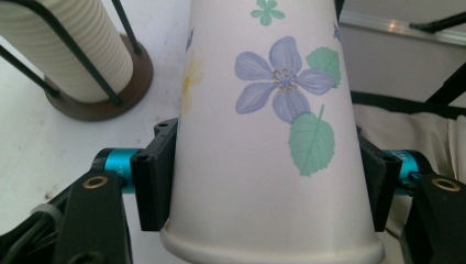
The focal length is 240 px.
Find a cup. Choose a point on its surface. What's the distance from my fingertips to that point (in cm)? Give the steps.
Where the fingertips would meet: pixel (253, 147), depth: about 11.4 cm
Cup: pixel (264, 136), depth: about 6.5 cm
Ahead = object depth - fingertip depth = 6.5 - 11.4 = -4.9 cm
Right of the fingertips: about -0.1 cm
Down from the fingertips: about -0.6 cm
Distance = sqrt(ahead^2 + right^2 + down^2) = sqrt((-4.9)^2 + (-0.1)^2 + (-0.6)^2) = 4.9 cm
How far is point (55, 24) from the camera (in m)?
0.143
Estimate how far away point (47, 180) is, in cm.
21.0
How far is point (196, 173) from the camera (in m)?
0.068
